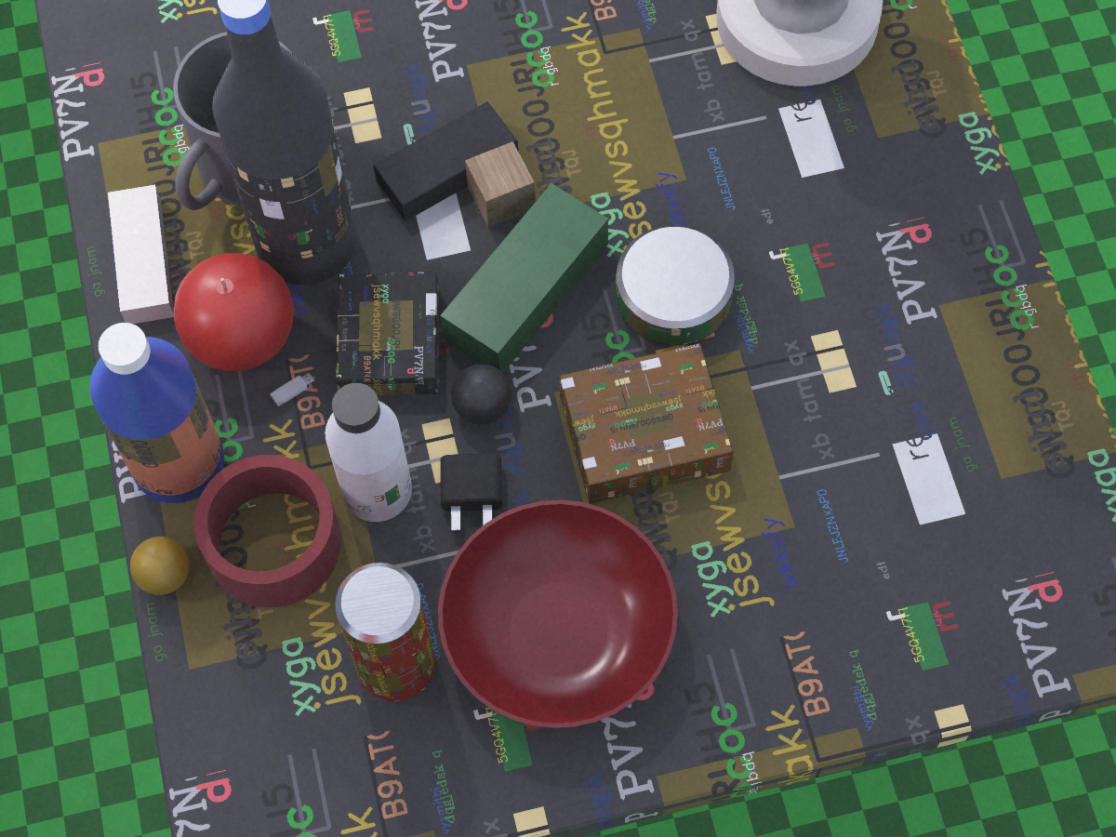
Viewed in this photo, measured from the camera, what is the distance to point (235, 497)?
1417mm

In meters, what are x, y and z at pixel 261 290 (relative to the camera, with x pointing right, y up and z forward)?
(-0.207, 0.089, 1.423)

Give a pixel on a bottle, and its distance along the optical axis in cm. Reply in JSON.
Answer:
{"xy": [282, 151], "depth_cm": 133.8}

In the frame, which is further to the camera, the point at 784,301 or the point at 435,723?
the point at 784,301

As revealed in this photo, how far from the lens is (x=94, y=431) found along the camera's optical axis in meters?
2.137

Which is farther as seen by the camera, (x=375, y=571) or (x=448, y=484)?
(x=448, y=484)

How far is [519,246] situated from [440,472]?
177 mm

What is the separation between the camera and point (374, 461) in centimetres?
133.5

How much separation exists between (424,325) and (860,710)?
1.339 ft

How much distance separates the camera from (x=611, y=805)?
134.1 centimetres

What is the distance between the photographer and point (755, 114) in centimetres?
155.9

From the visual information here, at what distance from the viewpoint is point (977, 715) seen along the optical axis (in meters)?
1.362

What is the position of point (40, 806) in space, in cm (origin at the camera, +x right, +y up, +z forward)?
(-50.1, -37.6, 197.3)

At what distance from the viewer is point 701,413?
1.417 metres

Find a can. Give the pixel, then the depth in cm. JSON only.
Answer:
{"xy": [386, 631], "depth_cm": 125.3}

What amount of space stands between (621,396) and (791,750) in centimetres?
27.0

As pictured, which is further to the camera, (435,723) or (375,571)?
(435,723)

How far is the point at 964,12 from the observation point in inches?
91.94

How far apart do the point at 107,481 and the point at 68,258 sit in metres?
0.273
